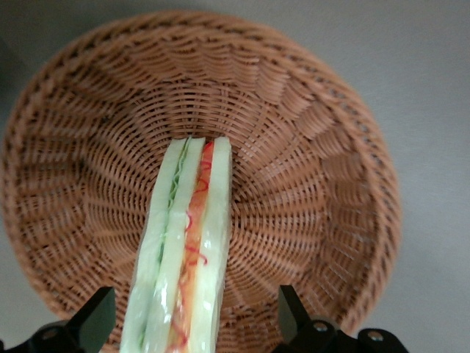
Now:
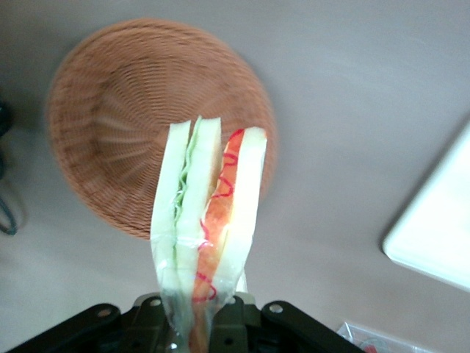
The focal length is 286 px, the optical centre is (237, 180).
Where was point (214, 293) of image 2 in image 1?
moved
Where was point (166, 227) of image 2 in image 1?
moved
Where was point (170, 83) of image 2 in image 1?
[240, 135]
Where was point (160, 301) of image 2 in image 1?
on the gripper
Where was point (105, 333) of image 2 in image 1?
on the gripper
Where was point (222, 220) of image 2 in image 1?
moved
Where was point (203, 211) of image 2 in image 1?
moved
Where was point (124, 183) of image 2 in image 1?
[97, 243]
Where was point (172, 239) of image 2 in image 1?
moved
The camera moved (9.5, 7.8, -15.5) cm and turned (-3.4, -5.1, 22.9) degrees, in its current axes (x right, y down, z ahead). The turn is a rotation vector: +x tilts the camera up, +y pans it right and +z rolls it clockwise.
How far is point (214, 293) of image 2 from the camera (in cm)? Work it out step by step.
Match in image 1: it moved, so can't triangulate
Estimated depth ≈ 11.2 cm
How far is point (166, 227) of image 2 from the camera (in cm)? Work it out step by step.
Match in image 1: it moved, so can't triangulate
Estimated depth ≈ 11.9 cm
